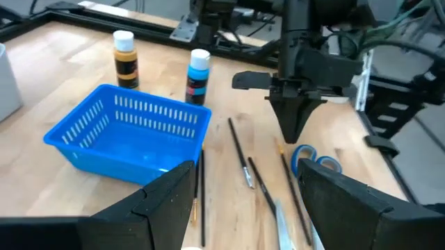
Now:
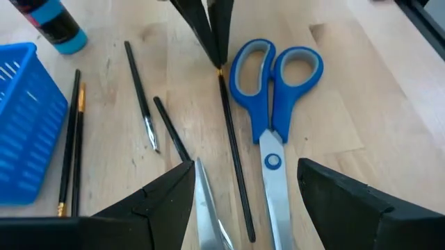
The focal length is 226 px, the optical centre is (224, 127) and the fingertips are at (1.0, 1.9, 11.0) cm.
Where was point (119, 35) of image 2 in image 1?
[223, 112]
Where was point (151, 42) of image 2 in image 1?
[243, 123]
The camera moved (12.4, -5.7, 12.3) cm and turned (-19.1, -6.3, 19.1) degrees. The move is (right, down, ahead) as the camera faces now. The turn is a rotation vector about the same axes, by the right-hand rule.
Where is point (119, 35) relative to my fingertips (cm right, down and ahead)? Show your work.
Same point in image 1: (223, 112)
Lens distortion: small
With the camera's turn undone = (223, 112) rotated by (19.1, 6.3, -19.1) degrees = (230, 30)
Shift in x = 230 - 119 = 111 px
Pixels from centre = 230 - 224 = 6 px
Depth = (focal length * move right - pixels from centre * move ahead) / shift = (226 * 12.4 - 6 * 12.3) / 111 = (2802.4 - 73.8) / 111 = 2728.6 / 111 = 24.6 cm
Right of the camera ~ -11.6 cm
Down from the camera ~ -10.2 cm
From the fingertips = (right, down, depth) - fingertips = (-11.6, -10.2, 24.6) - (1.0, 1.9, 11.0) = (-12.6, -12.1, 13.6) cm
Between the fingers? no
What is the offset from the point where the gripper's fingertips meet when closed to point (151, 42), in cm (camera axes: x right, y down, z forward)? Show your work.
Same point in image 1: (243, 123)
Lens distortion: small
With the camera's turn undone = (243, 123) rotated by (19.1, 6.3, -19.1) degrees = (254, 34)
Shift in x = 254 - 151 = 103 px
Pixels from centre = 254 - 224 = 30 px
Depth = (focal length * move right - pixels from centre * move ahead) / shift = (226 * 12.4 - 30 * 12.3) / 103 = (2802.4 - 369) / 103 = 2433.4 / 103 = 23.6 cm
Right of the camera = (x - centre x) * depth / focal length = (151 - 224) * 23.6 / 226 = -7.6 cm
Down from the camera = (y - centre y) * depth / focal length = (42 - 127) * 23.6 / 226 = -8.9 cm
From the fingertips = (right, down, depth) - fingertips = (-7.6, -8.9, 23.6) - (1.0, 1.9, 11.0) = (-8.6, -10.8, 12.6) cm
Between the fingers? no
